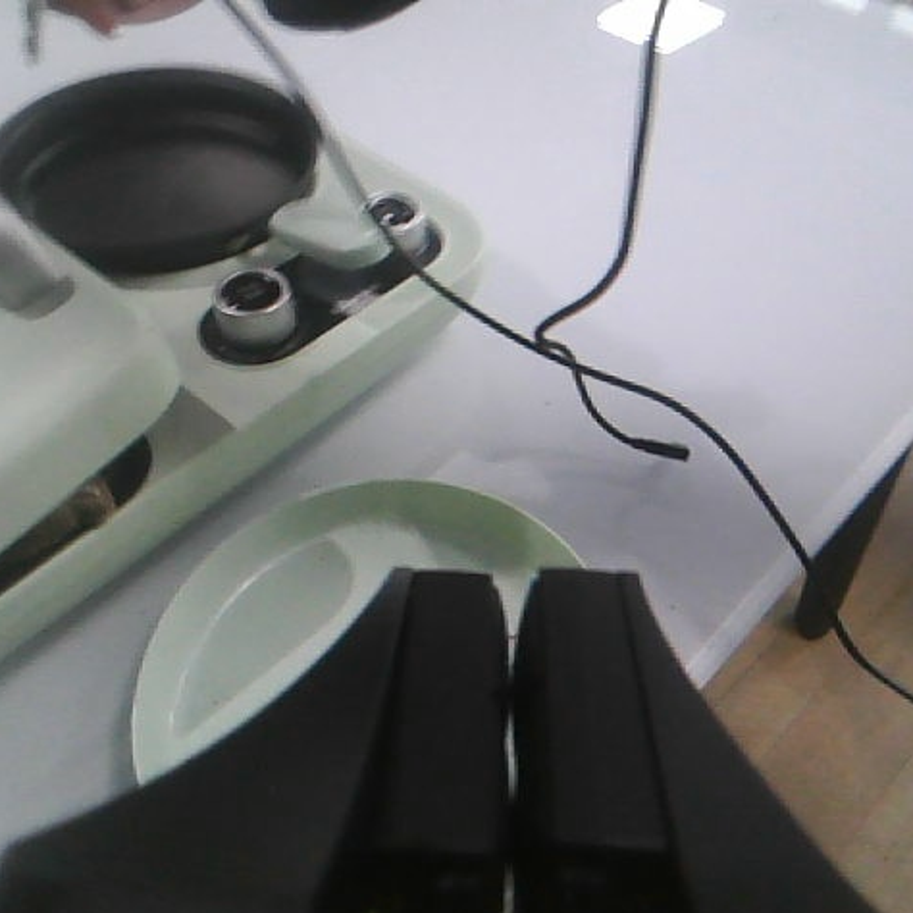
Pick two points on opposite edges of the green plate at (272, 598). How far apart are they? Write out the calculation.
Real span ≈ 16.3 cm
Edge pixels: (138, 676), (520, 510)
Span in the image = √((520 - 138)² + (676 - 510)²) = 417 px
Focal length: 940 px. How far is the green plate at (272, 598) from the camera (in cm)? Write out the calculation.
Depth = focal length × real span / span in the image = 940 × 16.3 / 417 = 36.7 cm
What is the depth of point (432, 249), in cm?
46.7
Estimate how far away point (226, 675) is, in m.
0.371
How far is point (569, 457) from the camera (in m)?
0.462
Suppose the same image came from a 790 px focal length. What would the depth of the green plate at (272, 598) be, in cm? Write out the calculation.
Depth = focal length × real span / span in the image = 790 × 16.3 / 417 = 30.9 cm
